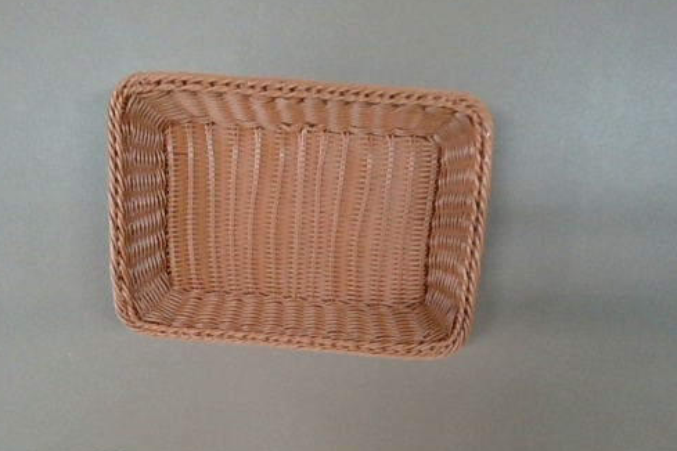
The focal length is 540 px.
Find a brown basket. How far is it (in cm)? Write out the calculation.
Position in the image: (291, 213)
Endpoints: (111, 201), (484, 228)
Span in the image = √((484 − 111)² + (228 − 201)²) = 374 px
Physical span ≈ 34.5 cm
Distance from the camera = focal length × physical span / span in the image = 540 × 34.5 / 374 = 49.8 cm
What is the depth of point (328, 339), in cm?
52.0
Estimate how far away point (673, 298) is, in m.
0.558
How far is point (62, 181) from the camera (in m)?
0.554
